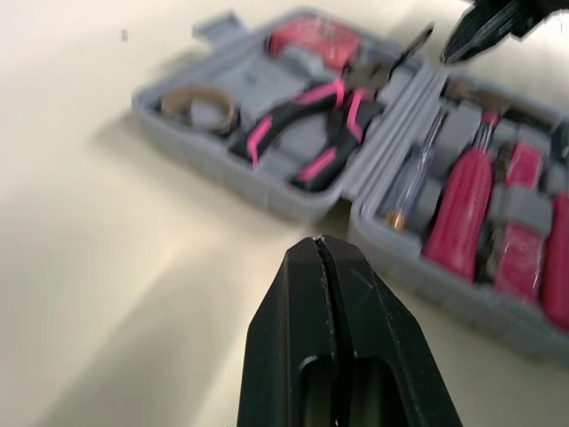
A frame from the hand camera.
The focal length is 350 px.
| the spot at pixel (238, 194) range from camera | 174 mm |
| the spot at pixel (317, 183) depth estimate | 159 mm |
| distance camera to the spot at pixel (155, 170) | 174 mm |
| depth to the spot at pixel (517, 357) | 146 mm |
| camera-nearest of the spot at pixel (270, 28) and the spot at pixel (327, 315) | the spot at pixel (327, 315) |
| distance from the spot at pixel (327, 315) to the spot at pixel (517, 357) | 129 mm |
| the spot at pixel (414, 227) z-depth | 165 mm |
